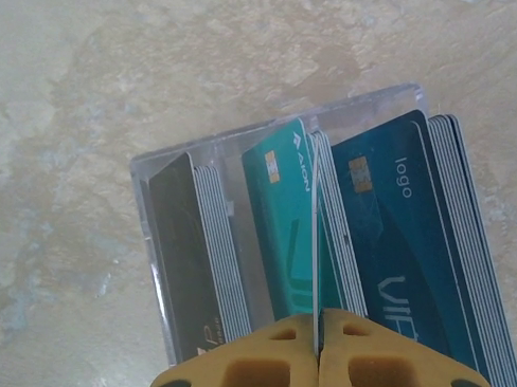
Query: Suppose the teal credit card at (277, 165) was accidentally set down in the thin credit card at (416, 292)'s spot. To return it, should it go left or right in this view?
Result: left
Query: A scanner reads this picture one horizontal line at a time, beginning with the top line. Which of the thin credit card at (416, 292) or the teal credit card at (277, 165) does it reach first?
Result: the teal credit card
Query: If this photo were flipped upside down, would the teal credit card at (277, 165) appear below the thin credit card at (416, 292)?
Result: yes
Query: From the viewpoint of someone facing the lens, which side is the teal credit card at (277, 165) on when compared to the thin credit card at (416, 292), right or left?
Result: right
